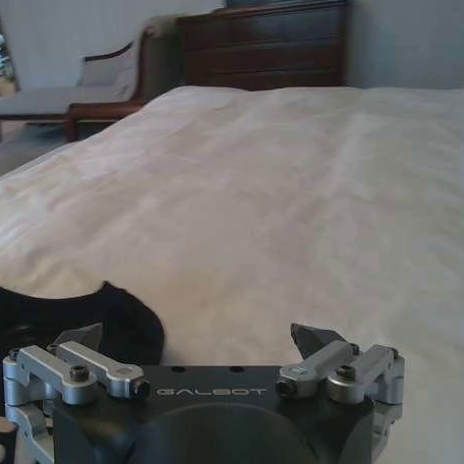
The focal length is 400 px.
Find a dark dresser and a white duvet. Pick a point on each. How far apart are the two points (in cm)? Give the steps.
Dark dresser: at (281, 44), depth ≈ 261.5 cm
White duvet: at (342, 209), depth ≈ 54.4 cm
Offset in the image plane ≈ 132.8 cm
Depth offset = 261.5 - 54.4 = 207.1 cm
Straight-line distance = √(offset in the image plane² + depth offset²) = √(132.8² + 207.1²) = 246.0 cm
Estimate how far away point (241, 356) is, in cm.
35.2
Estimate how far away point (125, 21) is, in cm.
342.3
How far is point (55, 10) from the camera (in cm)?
362.5
